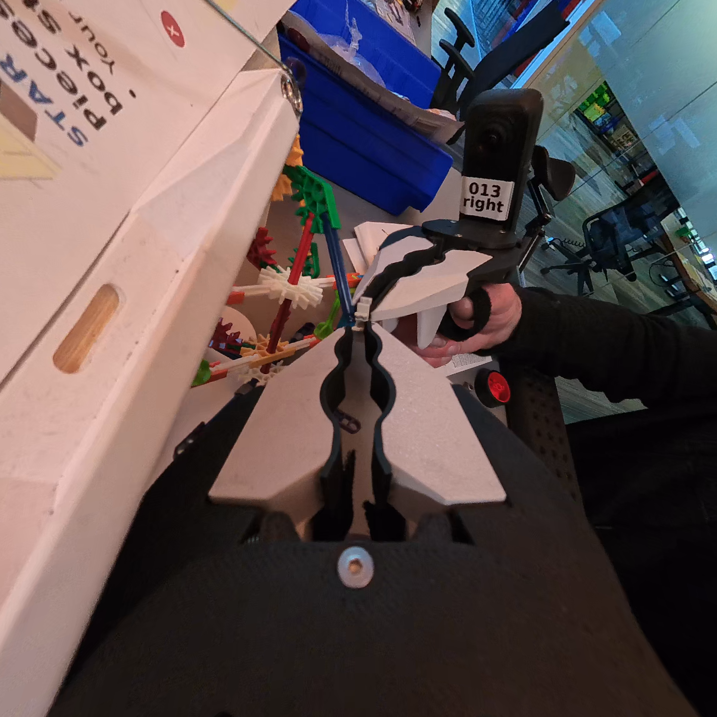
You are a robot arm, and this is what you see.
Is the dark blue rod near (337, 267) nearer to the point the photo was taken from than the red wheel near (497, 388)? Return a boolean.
True

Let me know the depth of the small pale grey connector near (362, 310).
15.0 cm.

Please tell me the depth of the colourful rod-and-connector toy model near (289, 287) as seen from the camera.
15.4 cm.

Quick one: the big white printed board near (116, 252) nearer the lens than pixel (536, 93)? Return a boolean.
True

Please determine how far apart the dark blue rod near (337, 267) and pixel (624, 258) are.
339.1 cm.

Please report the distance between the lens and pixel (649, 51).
212.2 cm.

